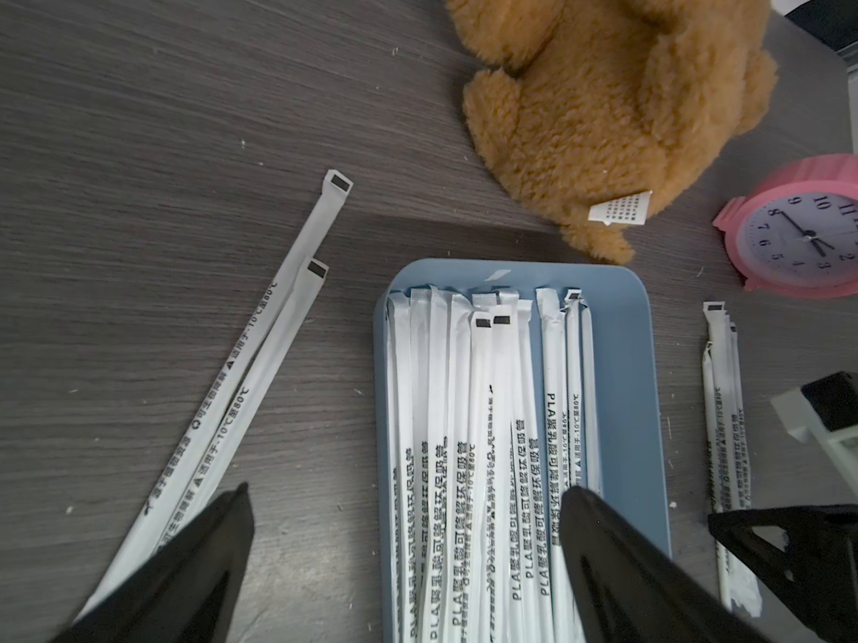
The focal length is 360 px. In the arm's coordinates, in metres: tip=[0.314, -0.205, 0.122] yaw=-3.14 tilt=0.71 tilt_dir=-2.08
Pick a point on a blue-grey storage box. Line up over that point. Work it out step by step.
Blue-grey storage box: pixel (613, 289)
Where the gripper would land: (320, 437)
Offset right in the picture ≈ 0.189 m
Offset up in the picture ≈ 0.084 m
Picture right, in the arm's axes = (cos(yaw), sin(yaw)) = (cos(-3.14), sin(-3.14)) = (-1.000, -0.002)
Picture up, in the arm's axes = (-sin(yaw), cos(yaw)) = (0.002, -1.000)
Move = offset right * picture right + offset up * picture up = 0.189 * (-1.000, -0.002) + 0.084 * (0.002, -1.000) = (-0.189, -0.084) m
Target = tip + move = (0.314, -0.205) + (-0.189, -0.084) = (0.125, -0.289) m
Distance to move = sqrt((-0.189)^2 + (-0.084)^2) = 0.207 m
Lined up before moving (within 0.02 m)? 0.207 >= 0.02, so no
